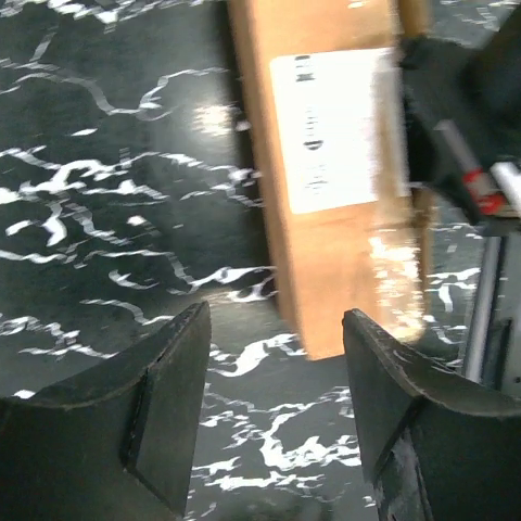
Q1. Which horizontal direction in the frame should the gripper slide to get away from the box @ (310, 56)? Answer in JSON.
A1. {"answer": "left"}

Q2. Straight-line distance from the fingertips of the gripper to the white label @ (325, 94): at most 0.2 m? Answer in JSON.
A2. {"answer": true}

